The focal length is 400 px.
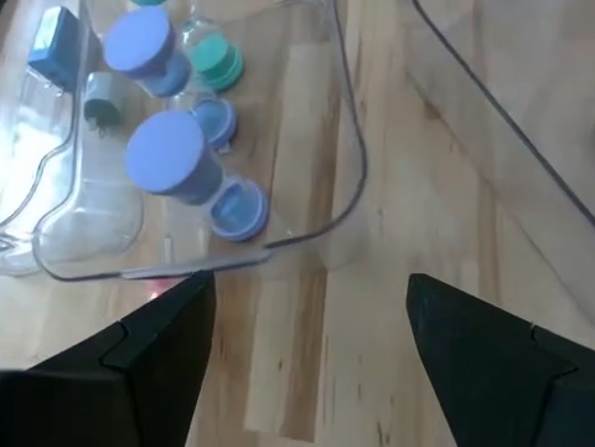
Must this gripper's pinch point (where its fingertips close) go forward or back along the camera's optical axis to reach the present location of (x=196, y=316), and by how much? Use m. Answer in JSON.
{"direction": "back", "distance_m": 0.022}

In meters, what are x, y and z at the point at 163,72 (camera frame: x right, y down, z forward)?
(-0.077, -0.086, 0.226)

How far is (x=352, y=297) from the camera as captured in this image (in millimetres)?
250

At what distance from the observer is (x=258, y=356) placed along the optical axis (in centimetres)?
25.3

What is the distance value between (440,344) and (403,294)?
0.514 feet

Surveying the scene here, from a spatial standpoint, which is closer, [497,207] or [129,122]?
[497,207]

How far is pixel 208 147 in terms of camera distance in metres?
0.195

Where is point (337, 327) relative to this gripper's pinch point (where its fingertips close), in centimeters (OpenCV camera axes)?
(2.1, 4.3, 13.7)

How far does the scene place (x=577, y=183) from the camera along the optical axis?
0.236 meters

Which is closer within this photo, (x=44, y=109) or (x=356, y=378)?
(x=356, y=378)

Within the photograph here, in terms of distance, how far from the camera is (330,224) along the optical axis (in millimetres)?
268

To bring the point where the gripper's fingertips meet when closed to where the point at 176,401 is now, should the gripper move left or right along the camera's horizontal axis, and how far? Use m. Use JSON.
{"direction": "left", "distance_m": 0.027}

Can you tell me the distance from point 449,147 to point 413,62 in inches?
2.80

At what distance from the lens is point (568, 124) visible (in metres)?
0.247

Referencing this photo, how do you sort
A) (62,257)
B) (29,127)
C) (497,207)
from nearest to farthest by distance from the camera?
(497,207) < (62,257) < (29,127)

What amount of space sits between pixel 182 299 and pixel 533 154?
0.784 feet

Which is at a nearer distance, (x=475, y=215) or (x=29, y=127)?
(x=475, y=215)

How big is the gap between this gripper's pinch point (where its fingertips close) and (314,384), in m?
0.151

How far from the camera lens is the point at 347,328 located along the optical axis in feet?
0.803

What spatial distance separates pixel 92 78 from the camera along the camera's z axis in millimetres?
319

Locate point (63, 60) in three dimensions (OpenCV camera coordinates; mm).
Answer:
(-207, -144, 342)

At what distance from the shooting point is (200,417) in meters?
0.251

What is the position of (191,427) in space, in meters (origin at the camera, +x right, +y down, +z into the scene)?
(-0.068, 0.130, 0.250)

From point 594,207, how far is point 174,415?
247mm

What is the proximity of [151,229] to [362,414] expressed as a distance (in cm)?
19.7

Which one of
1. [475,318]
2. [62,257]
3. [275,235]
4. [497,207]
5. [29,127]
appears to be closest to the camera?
[475,318]

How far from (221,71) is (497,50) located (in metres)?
0.196
